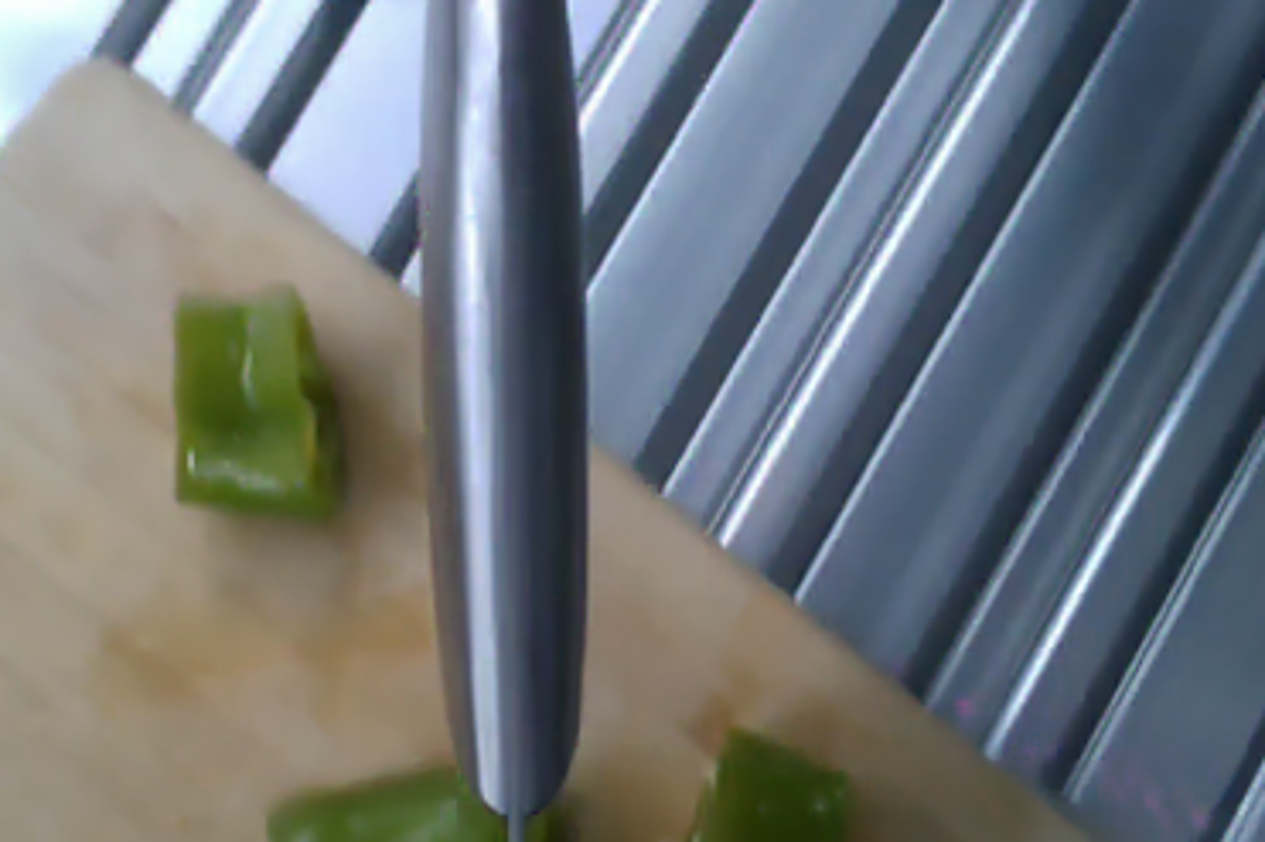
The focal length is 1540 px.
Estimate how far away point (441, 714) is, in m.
0.34
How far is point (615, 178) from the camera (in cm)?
36.9
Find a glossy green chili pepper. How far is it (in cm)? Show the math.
Position in the image: (254, 397)
Edge pixels: (254, 302), (262, 513)
Apparent size = √((262 − 254)² + (513 − 302)²) = 211 px
Real size ≈ 4.4 cm
Depth = focal length × real size ÷ apparent size = 1540 × 4.4 ÷ 211 = 32.1 cm
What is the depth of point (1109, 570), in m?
0.37
